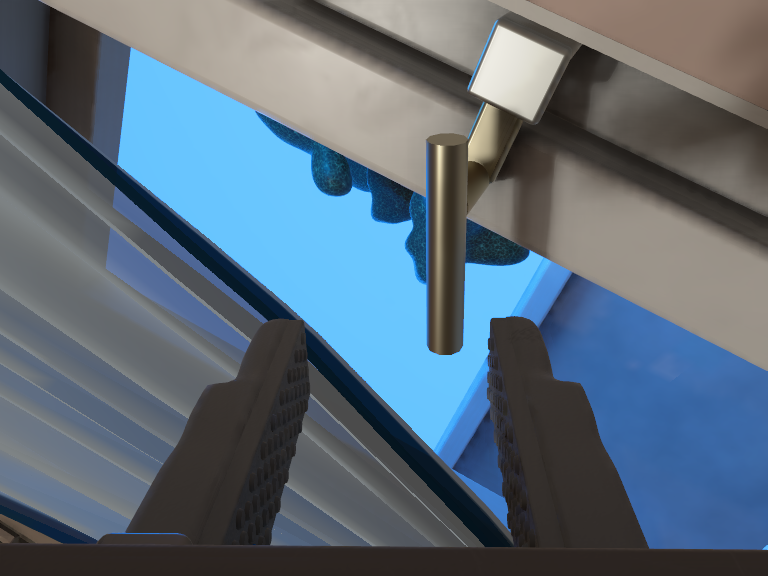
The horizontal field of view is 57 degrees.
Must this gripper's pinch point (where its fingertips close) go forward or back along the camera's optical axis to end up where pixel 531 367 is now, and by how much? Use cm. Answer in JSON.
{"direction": "back", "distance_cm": 2.8}

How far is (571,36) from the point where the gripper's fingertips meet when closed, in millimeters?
100

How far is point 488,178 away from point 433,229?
0.034 metres

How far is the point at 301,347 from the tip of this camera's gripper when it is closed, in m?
0.023

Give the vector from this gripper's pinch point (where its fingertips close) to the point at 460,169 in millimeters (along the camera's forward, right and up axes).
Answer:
(37, 19, 49)

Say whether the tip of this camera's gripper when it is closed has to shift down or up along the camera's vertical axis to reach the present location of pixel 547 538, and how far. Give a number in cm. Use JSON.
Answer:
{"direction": "down", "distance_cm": 1.7}

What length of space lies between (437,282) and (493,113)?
0.056 meters

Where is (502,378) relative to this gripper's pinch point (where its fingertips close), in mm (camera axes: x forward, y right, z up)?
(-29, 19, -1)

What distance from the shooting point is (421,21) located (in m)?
0.243

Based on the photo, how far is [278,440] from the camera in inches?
5.03

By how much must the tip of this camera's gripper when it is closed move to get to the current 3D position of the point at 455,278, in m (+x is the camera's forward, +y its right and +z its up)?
(0.053, 0.019, 0.019)

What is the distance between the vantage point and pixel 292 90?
256 mm

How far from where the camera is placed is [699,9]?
0.579 ft

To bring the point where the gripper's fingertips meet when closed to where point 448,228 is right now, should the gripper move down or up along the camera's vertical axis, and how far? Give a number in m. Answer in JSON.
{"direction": "up", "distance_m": 0.033}

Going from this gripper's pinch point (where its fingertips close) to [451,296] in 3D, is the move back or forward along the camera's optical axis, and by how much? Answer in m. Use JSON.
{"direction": "forward", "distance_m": 0.055}

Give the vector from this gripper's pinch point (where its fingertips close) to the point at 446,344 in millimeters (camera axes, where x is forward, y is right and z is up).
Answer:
(64, 17, -2)

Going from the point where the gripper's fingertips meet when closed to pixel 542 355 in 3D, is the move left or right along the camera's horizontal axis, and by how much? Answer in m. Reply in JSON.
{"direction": "right", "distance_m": 0.028}

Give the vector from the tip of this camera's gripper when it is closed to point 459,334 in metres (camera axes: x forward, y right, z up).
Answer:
(0.064, 0.021, 0.001)

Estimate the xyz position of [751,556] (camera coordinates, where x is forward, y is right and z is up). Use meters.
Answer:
(0.071, 0.037, -0.027)
